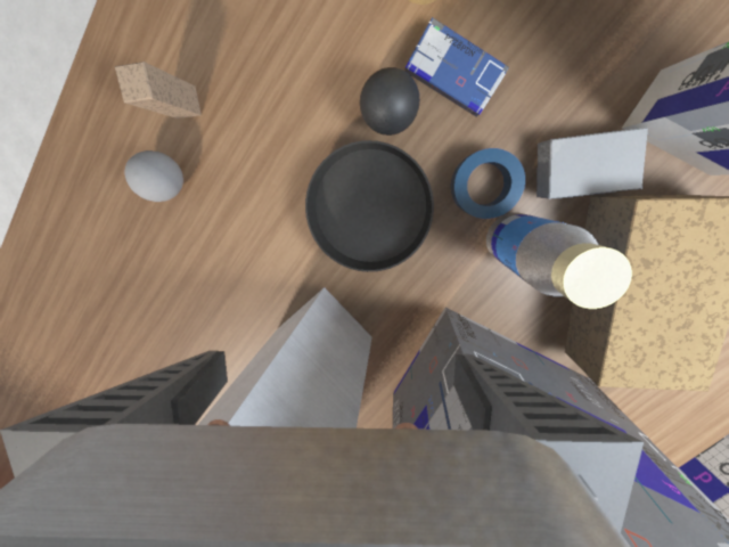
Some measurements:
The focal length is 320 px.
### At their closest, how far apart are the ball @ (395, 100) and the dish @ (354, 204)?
0.5 centimetres

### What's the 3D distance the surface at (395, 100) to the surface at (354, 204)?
8.4 centimetres

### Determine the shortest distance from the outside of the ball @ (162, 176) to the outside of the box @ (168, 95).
2.9 centimetres

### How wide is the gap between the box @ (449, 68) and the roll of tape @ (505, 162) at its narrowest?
2.5 centimetres

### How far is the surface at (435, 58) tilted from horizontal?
0 degrees

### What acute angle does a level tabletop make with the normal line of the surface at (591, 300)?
90 degrees

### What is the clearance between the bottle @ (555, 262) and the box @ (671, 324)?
3.3 centimetres

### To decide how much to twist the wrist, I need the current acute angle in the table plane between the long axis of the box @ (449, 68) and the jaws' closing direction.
30 degrees

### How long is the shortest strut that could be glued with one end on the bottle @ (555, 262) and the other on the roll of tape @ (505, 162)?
0.5 centimetres

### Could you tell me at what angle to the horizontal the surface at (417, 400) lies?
90 degrees

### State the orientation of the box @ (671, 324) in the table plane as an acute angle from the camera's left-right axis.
89 degrees

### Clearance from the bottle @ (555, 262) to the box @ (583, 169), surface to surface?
1.5 centimetres

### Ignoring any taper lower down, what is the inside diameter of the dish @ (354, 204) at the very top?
9.7 centimetres

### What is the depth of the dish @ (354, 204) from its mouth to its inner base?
1.7 centimetres

